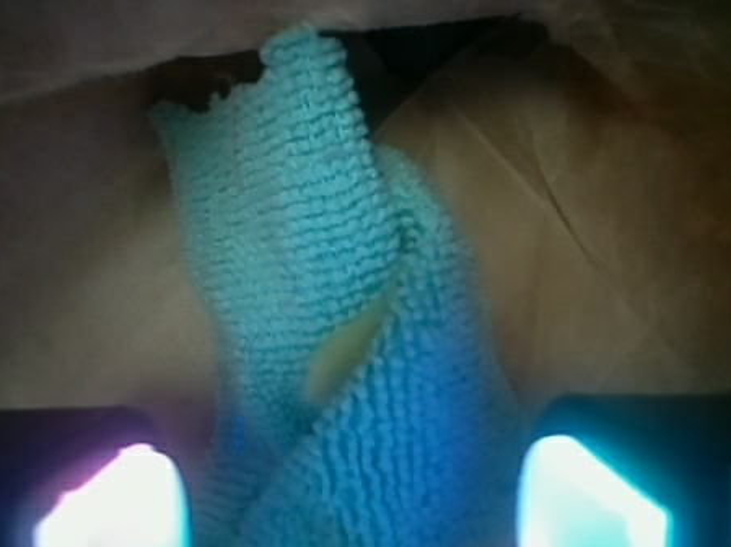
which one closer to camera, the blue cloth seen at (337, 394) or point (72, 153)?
Closer: the blue cloth seen at (337, 394)
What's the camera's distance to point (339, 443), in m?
Approximately 0.070 meters.
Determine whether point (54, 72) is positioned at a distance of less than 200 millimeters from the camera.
Yes.
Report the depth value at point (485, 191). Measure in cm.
Maybe 11.4 centimeters.
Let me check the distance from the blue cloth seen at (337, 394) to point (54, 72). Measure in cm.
Just about 5.5 centimeters.
